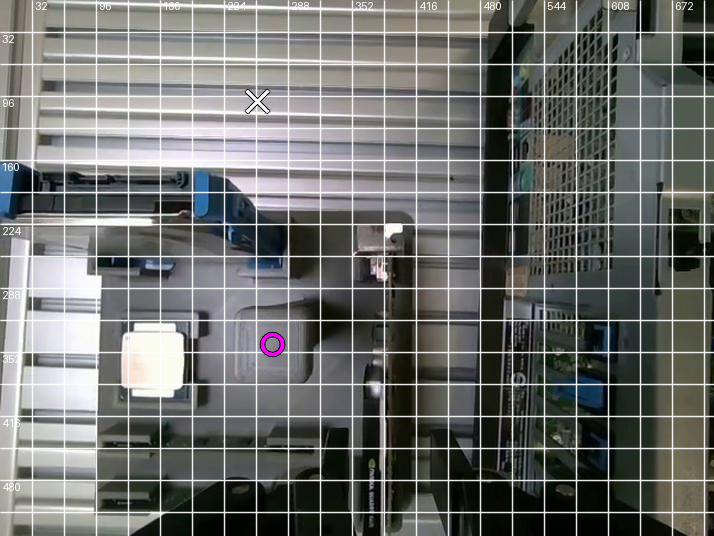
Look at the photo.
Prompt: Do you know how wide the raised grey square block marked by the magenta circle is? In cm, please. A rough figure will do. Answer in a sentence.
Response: The raised grey square block marked by the magenta circle measures 3 centimetres across.

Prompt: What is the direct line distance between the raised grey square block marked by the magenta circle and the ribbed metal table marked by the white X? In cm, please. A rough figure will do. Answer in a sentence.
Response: The 3D distance between the raised grey square block marked by the magenta circle and the ribbed metal table marked by the white X comes to 22 centimetres.

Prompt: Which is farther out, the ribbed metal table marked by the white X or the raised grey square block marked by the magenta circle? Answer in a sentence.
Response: Between the ribbed metal table marked by the white X and the raised grey square block marked by the magenta circle, the greater distance from the camera belongs to the ribbed metal table.

